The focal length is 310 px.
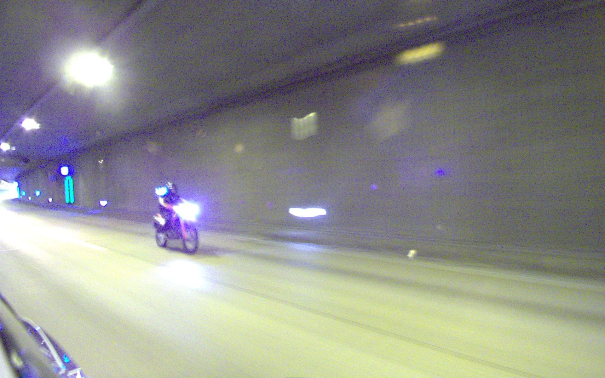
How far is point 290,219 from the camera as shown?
10897mm

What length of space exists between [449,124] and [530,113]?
1.55 metres

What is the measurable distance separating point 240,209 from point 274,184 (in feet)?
7.40

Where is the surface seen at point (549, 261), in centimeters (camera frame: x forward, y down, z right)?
(598, 136, 478)

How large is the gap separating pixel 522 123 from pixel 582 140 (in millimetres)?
1020

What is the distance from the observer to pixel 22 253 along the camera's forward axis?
8267 millimetres

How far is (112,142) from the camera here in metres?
21.4

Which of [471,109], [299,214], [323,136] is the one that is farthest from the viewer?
[299,214]

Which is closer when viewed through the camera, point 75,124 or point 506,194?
point 506,194

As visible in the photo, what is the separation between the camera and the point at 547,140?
6271mm

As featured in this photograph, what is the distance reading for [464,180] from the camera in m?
7.28

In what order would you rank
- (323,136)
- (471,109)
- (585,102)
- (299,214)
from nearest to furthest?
(585,102) → (471,109) → (323,136) → (299,214)

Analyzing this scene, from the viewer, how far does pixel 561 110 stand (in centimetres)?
613

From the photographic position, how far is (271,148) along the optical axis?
37.3 ft

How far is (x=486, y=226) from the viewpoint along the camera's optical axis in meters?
7.04

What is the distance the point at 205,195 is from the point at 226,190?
63.3 inches

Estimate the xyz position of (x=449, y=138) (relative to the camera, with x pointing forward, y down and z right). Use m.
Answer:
(7.48, -1.15, 3.61)

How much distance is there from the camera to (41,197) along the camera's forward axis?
4184 cm

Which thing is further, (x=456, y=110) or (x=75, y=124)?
(x=75, y=124)

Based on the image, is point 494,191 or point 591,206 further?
point 494,191

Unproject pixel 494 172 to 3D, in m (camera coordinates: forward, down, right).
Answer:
(6.89, -0.33, 4.30)

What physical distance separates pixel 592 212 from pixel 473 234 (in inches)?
82.0

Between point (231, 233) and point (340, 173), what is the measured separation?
4.63 meters
